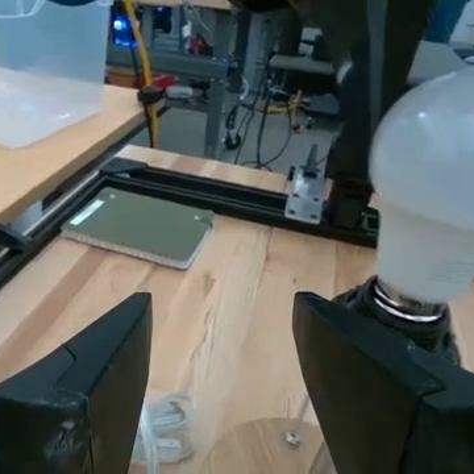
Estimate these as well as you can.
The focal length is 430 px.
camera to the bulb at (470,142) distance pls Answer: 0.115 metres.
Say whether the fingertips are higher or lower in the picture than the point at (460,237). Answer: Lower.
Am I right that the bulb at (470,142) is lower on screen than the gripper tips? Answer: No.
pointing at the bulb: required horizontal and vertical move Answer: Right 0.067 metres and up 0.041 metres.
